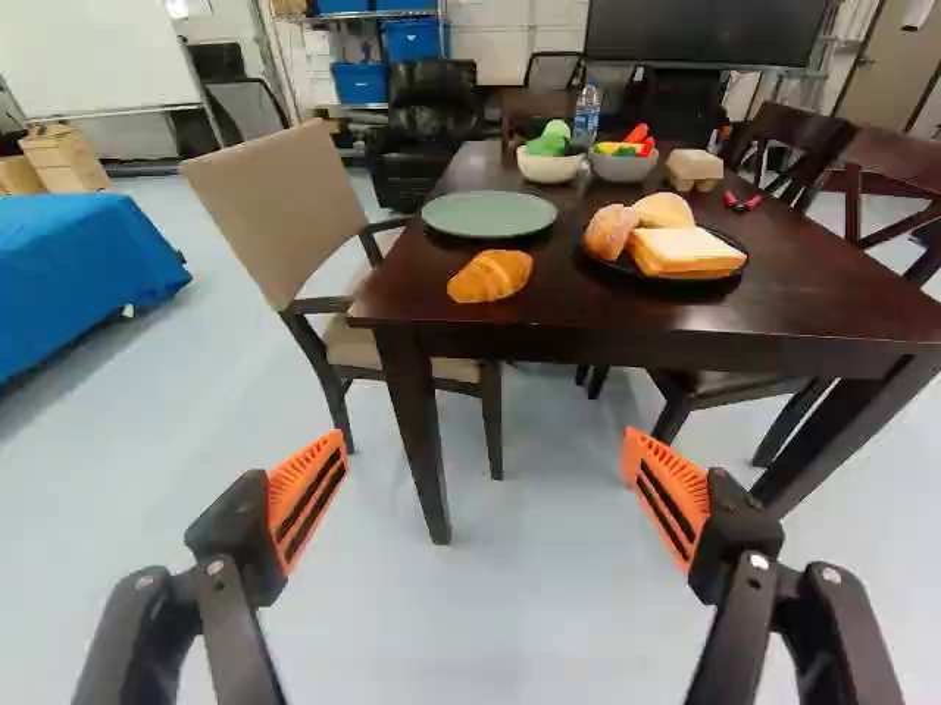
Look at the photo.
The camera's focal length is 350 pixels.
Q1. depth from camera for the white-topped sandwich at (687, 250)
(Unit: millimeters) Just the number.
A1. 480

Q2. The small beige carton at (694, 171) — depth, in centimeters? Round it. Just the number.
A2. 78

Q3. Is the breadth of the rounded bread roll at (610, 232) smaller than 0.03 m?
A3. No.

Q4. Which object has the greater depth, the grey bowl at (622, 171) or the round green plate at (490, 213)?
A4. grey bowl

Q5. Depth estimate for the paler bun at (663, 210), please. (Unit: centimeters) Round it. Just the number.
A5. 57

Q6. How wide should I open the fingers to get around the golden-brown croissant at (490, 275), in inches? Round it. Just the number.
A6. 3

